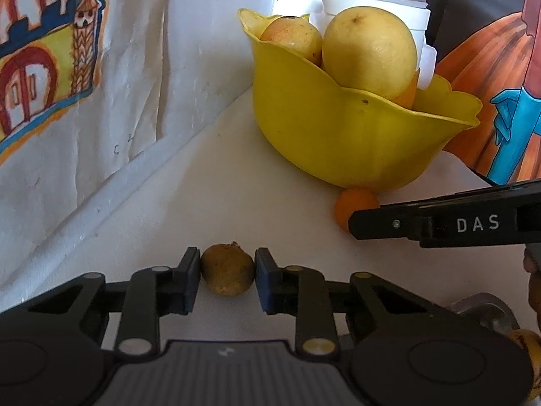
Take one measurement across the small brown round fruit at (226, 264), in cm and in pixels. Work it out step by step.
True size ≈ 2.5 cm
Edges: (224, 244), (231, 296)
Size in pixels = sqrt((231 - 224)^2 + (296 - 244)^2) = 52 px
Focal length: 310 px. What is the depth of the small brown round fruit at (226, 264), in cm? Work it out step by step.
Depth = focal length * true size / size in pixels = 310 * 2.5 / 52 = 14.9 cm
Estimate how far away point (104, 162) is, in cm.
15.6
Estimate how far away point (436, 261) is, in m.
0.196
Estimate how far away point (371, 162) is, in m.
0.194
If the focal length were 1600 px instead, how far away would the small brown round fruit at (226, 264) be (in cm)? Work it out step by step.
Depth = focal length * true size / size in pixels = 1600 * 2.5 / 52 = 76.9 cm
